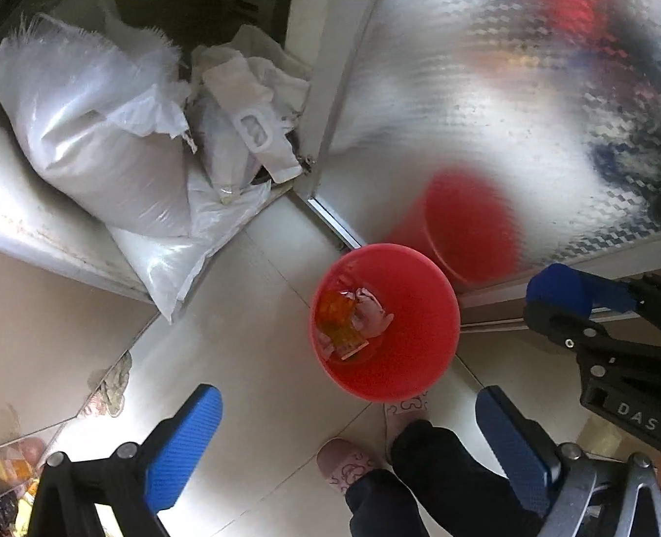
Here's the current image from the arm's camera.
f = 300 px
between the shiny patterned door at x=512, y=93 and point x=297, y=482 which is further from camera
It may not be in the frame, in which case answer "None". Point x=297, y=482 is farther.
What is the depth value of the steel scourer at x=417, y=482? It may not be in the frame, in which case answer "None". None
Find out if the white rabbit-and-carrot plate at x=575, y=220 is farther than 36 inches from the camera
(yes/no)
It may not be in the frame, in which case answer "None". None
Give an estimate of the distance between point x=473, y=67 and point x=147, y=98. 11.1 inches or so.
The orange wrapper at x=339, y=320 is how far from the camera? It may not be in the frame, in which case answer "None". Roughly 22.6 inches from the viewpoint.
